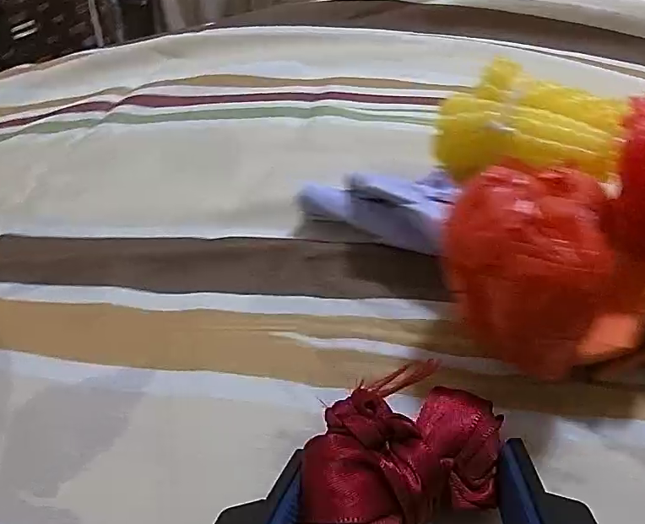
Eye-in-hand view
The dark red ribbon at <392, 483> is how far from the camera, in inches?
3.9in, roughly.
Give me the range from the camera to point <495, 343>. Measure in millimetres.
Estimated at 124mm.
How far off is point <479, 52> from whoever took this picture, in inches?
I'd say 12.5in.
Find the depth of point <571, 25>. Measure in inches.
Depth: 13.3in.
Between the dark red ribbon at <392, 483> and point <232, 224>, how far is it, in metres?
Somewhere around 0.125m.
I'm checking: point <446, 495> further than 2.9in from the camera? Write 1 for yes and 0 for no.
1
